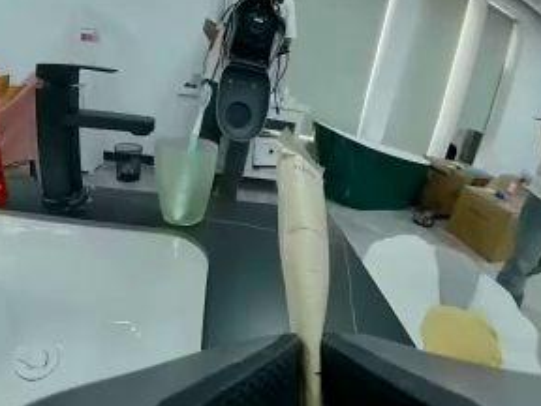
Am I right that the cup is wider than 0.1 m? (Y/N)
N
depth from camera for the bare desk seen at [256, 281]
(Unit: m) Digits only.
0.285
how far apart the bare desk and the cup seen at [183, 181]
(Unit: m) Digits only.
0.141
